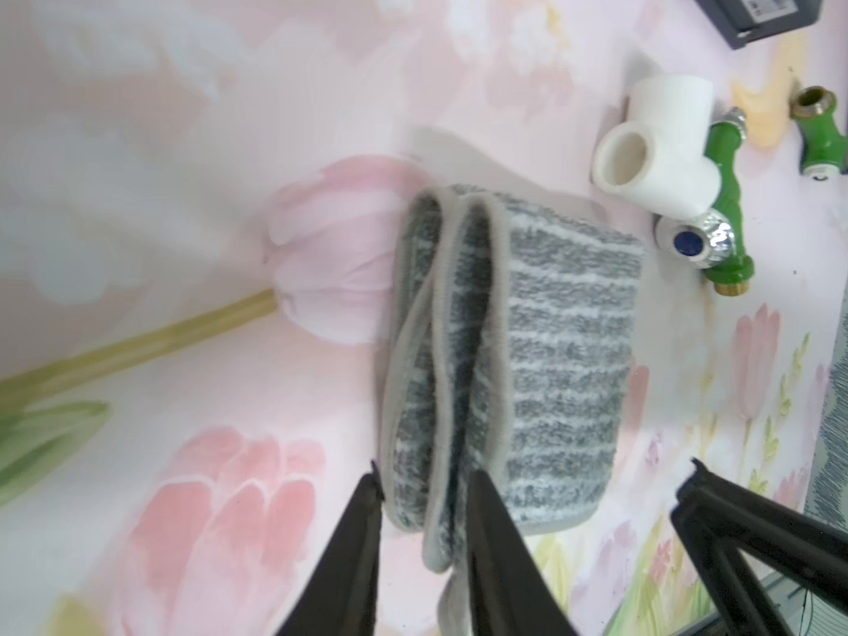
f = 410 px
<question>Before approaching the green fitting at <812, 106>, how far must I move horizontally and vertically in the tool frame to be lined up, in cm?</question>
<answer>The gripper should go 31.7 cm to the right and 4.7 cm up.</answer>
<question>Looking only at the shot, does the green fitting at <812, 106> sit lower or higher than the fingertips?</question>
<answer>The green fitting at <812, 106> is higher in the shot.</answer>
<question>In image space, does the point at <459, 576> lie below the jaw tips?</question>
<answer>Yes.</answer>
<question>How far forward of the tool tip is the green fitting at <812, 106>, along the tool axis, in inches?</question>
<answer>Approximately 11.4 in.</answer>
